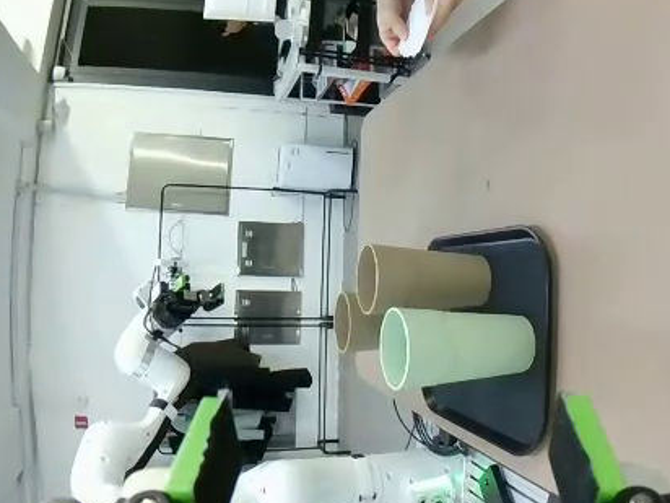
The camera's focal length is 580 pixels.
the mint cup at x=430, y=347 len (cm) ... 17.2
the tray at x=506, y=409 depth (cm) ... 67.9
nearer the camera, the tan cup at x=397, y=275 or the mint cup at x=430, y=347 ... mint cup
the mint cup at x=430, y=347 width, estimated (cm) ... 7.3
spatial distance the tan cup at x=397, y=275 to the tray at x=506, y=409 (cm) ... 21.2
